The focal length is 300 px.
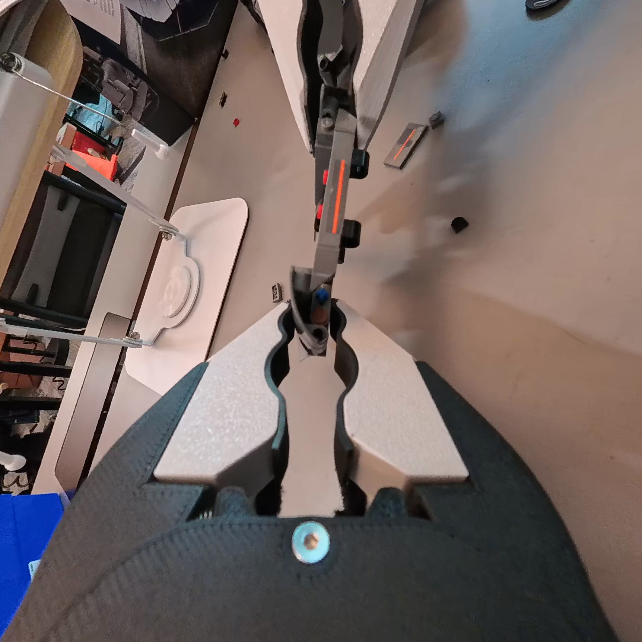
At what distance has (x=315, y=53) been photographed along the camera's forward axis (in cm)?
13.7

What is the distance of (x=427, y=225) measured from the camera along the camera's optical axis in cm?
20.0

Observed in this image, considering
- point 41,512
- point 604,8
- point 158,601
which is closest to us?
point 158,601

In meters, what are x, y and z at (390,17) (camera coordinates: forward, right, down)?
(0.113, 0.025, -0.108)

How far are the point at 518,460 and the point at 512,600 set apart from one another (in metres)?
0.03

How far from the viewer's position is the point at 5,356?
2.12 metres

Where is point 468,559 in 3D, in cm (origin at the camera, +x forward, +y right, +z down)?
(4.6, 2.3, 3.8)

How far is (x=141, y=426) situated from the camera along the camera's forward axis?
0.07 meters

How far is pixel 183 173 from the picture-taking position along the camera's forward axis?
16.81 inches

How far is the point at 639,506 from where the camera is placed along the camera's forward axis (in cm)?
11.8

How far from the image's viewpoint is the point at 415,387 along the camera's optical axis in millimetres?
85

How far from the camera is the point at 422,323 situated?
185 mm

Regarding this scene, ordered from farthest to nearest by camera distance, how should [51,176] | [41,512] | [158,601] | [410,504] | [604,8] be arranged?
[51,176]
[41,512]
[604,8]
[410,504]
[158,601]

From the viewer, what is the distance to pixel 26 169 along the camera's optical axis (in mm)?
205

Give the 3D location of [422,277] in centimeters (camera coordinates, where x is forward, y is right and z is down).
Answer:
(19.3, 6.4, -2.7)

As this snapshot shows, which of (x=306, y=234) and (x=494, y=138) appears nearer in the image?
(x=494, y=138)

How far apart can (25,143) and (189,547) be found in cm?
28.0

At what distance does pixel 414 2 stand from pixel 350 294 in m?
0.14

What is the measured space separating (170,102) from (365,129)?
420mm

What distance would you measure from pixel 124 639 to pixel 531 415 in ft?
0.54

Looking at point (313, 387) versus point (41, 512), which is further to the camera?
point (41, 512)

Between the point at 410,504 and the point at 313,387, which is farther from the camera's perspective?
the point at 313,387

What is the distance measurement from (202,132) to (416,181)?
35.4 cm
